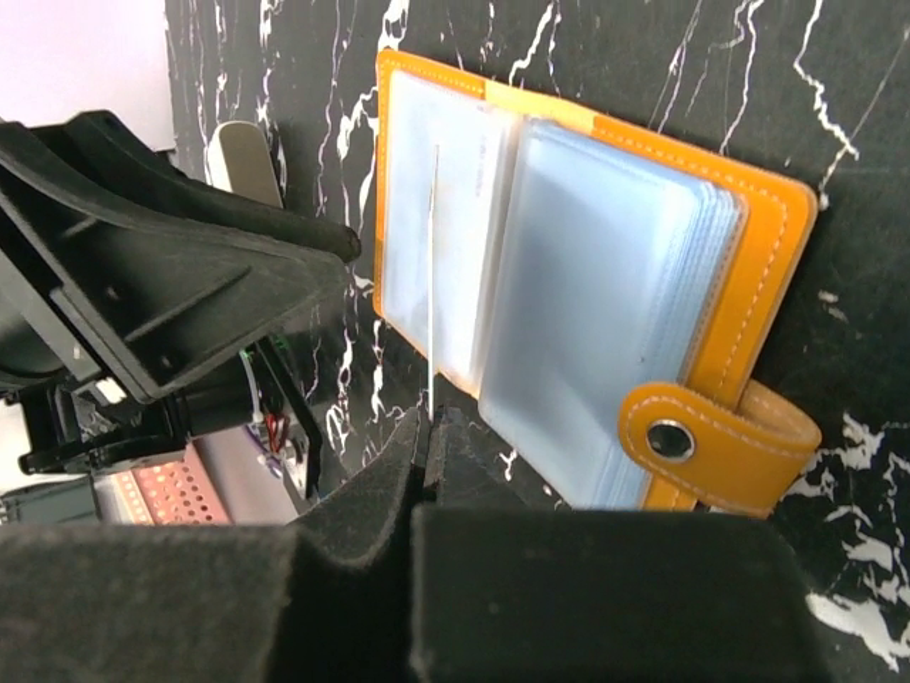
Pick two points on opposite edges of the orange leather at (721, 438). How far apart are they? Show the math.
Physical span: about 3.3 cm
Edges: (639, 387), (791, 481)
Span in the image = sqrt((791 - 639)^2 + (481 - 387)^2) = 179 px
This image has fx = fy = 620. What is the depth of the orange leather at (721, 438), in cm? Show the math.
Distance = focal length * physical span / span in the image = 620 * 3.3 / 179 = 11.4 cm
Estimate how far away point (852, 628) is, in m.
0.12
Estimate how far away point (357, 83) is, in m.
0.25
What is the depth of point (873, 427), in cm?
11.4
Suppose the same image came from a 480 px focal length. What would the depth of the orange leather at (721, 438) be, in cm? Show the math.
Distance = focal length * physical span / span in the image = 480 * 3.3 / 179 = 8.8 cm
